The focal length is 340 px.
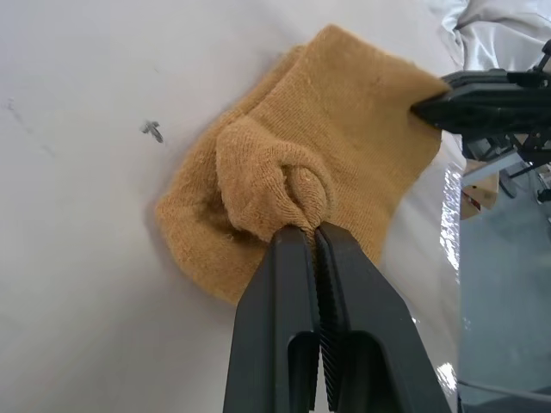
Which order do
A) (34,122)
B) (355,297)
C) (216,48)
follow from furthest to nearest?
(216,48) → (34,122) → (355,297)

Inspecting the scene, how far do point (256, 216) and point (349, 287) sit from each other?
4.0 centimetres

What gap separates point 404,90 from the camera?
0.578 ft

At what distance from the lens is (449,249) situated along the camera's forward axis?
8.27 inches

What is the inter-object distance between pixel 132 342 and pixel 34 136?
0.061 meters

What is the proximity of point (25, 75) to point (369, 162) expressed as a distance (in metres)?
0.136

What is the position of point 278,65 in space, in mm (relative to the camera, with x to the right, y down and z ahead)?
(2, -70, 167)

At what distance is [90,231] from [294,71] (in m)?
0.112

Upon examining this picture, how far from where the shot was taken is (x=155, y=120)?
114 mm

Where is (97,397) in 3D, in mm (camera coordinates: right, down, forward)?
(-39, 41, 74)

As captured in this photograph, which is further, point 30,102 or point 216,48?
point 216,48

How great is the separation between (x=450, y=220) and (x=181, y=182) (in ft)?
0.626

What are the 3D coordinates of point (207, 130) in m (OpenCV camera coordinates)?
(-0.024, -0.028, 0.123)

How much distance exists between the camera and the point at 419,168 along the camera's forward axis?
0.600 feet

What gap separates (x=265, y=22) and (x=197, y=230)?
13.9 cm

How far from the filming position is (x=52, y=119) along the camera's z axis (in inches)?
3.77

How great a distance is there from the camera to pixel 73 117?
0.100 m

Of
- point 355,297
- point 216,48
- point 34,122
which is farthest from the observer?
point 216,48

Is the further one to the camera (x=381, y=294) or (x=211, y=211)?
(x=211, y=211)

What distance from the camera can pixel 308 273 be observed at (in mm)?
71

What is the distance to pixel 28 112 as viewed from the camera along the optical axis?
0.303 feet

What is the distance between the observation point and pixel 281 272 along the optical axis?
0.228 ft

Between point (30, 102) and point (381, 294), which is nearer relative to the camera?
point (381, 294)
